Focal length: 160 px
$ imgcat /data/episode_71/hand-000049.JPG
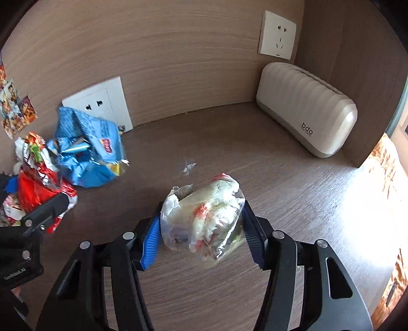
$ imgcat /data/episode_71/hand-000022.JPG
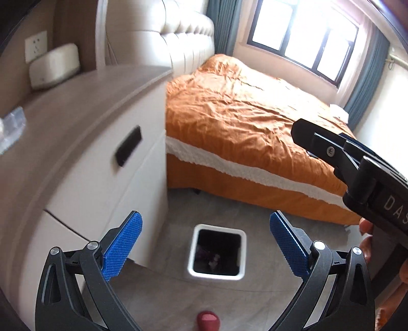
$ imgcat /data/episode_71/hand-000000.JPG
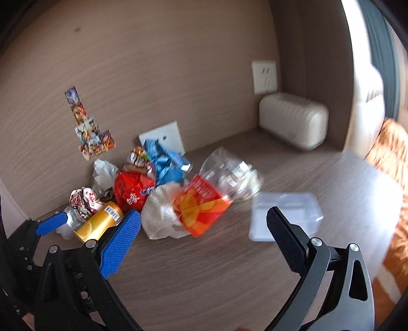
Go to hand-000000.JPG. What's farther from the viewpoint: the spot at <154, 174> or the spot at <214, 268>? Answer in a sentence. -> Of the spot at <154, 174> and the spot at <214, 268>, the one with the larger depth is the spot at <154, 174>.
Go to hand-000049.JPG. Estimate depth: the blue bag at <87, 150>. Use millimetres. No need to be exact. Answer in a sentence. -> The blue bag at <87, 150> lies at roughly 115 mm from the camera.
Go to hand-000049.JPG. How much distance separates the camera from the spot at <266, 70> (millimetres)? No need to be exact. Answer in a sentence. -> Along the camera's viewing axis, the spot at <266, 70> is 208 mm out.
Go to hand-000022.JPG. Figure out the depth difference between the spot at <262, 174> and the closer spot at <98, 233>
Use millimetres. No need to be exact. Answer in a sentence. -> The spot at <262, 174> is more remote from the camera than the spot at <98, 233> by 462 mm.
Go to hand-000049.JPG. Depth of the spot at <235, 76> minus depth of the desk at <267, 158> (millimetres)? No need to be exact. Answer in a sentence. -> The offset in depth of the spot at <235, 76> relative to the desk at <267, 158> is 37 mm.
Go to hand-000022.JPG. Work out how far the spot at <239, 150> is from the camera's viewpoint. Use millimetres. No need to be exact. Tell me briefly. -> The depth of the spot at <239, 150> is 610 mm.
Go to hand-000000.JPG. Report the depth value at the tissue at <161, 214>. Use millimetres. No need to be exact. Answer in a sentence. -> The picture puts the tissue at <161, 214> at a depth of 204 mm.
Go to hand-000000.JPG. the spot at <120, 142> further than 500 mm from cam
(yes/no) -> no
